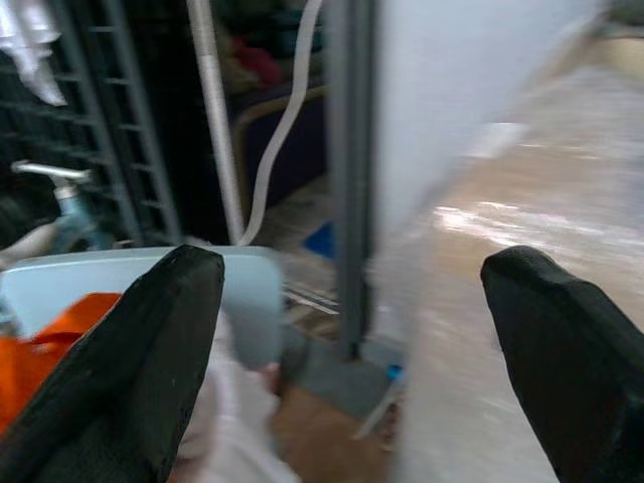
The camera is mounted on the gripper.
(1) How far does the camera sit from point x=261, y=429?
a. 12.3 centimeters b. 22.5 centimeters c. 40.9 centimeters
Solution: c
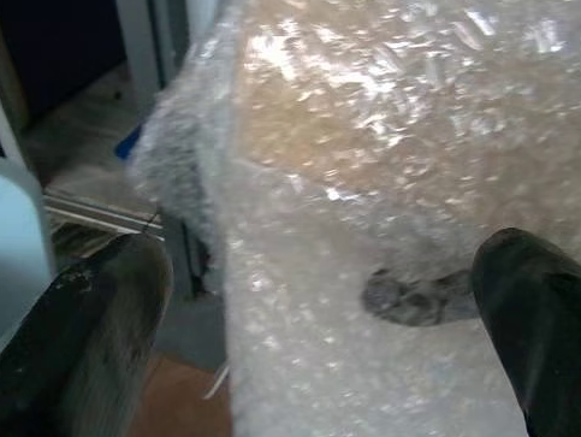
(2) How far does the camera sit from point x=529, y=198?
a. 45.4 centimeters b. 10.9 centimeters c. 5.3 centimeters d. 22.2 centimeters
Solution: b
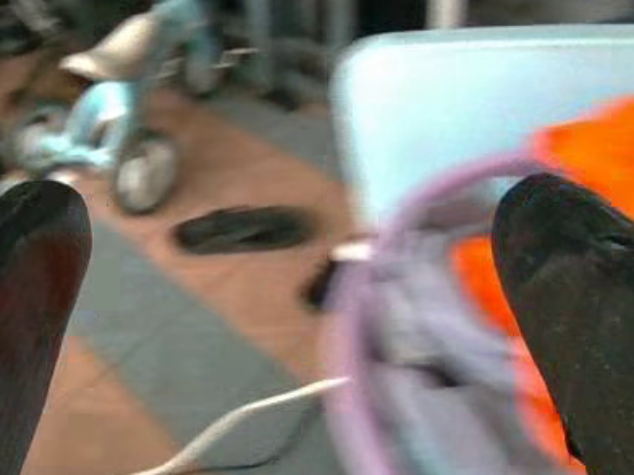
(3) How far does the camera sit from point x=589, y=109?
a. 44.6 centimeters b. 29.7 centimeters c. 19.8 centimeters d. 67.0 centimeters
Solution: a
